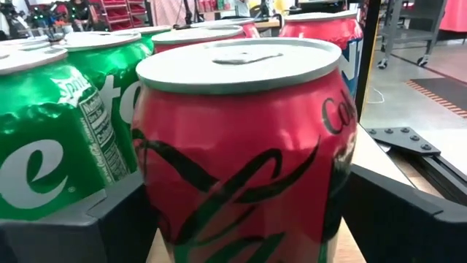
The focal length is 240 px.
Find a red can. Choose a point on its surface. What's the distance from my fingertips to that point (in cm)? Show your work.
Where the fingertips would meet: at (255, 171), depth ≈ 10.9 cm
Red can: at (241, 131), depth ≈ 5.4 cm
Forward = object depth − fingertip depth = 5.4 − 10.9 = -5.5 cm
Right of the fingertips ≈ -0.8 cm
Down from the fingertips ≈ -1.8 cm
Straight-line distance = √(forward² + right² + down²) = √((-5.5)² + (-0.8)² + (-1.8)²) = 5.8 cm
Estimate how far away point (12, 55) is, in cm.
9.5
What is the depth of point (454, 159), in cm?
27.1
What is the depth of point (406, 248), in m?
0.066
